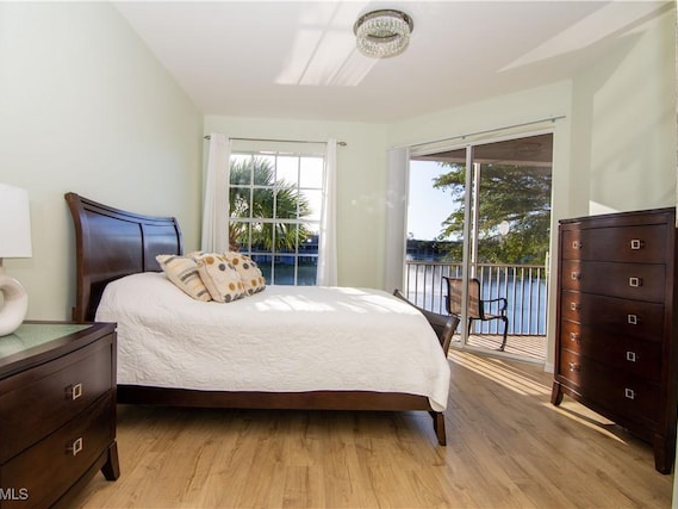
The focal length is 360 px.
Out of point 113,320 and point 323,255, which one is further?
point 323,255

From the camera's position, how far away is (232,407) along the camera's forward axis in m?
1.89

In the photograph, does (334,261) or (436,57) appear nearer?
(436,57)

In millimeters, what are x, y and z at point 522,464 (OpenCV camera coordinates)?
(889, 1020, 1799)

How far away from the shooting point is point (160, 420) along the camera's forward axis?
6.81 feet

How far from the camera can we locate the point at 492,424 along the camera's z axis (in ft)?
7.19

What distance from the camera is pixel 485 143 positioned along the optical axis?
12.1 ft

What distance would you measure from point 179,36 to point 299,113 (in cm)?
162

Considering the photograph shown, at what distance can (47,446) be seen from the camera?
1.09 m

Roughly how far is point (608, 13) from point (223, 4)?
7.57 feet

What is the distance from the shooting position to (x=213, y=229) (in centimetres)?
390

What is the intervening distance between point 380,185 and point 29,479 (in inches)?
151

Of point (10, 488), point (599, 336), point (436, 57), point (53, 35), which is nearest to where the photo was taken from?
point (10, 488)

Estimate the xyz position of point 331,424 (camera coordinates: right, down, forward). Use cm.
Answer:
(-4, 99, 211)

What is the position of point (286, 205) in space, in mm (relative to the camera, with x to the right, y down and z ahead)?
(-613, -565, 4197)

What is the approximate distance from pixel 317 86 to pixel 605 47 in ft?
7.09

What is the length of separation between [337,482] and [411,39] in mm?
2675

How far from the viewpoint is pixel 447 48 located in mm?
2603

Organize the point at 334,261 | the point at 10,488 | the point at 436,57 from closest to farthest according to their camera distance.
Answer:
1. the point at 10,488
2. the point at 436,57
3. the point at 334,261

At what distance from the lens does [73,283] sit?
1910mm

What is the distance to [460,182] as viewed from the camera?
3905 millimetres

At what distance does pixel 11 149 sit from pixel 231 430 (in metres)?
1.70
